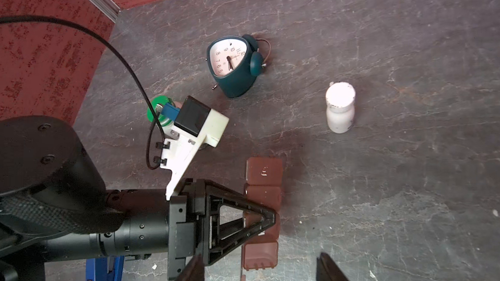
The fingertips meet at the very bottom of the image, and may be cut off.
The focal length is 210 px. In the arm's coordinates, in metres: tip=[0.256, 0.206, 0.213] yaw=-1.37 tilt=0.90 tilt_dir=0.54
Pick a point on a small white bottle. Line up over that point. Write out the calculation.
Small white bottle: pixel (341, 91)
Spot straight below the gripper: (315, 246)
Error right in the picture ~ 0.055 m
Error up in the picture ~ 0.156 m
Picture right, in the arm's axes = (cos(yaw), sin(yaw)) = (cos(-1.37), sin(-1.37)) = (0.199, -0.980)
Picture up, in the arm's axes = (-sin(yaw), cos(yaw)) = (0.980, 0.199)
Move = error right * picture right + error up * picture up = 0.055 * (0.199, -0.980) + 0.156 * (0.980, 0.199) = (0.164, -0.023) m
Goal = tip + move = (0.256, 0.206) + (0.164, -0.023) = (0.420, 0.183) m
Distance to move = sqrt(0.164**2 + (-0.023)**2) = 0.166 m
Lined up before moving (within 0.02 m)? 0.166 >= 0.02, so no
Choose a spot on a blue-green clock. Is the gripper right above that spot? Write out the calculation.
Blue-green clock: pixel (234, 58)
Spot straight below the gripper: (315, 246)
Error right in the picture ~ -0.097 m
Error up in the picture ~ 0.272 m
Picture right, in the arm's axes = (cos(yaw), sin(yaw)) = (cos(-1.37), sin(-1.37)) = (0.199, -0.980)
Picture up, in the arm's axes = (-sin(yaw), cos(yaw)) = (0.980, 0.199)
Move = error right * picture right + error up * picture up = -0.097 * (0.199, -0.980) + 0.272 * (0.980, 0.199) = (0.247, 0.149) m
Goal = tip + move = (0.256, 0.206) + (0.247, 0.149) = (0.503, 0.355) m
Distance to move = sqrt(0.247**2 + 0.149**2) = 0.288 m
Lined up (within 0.02 m)? 0.288 >= 0.02, so no
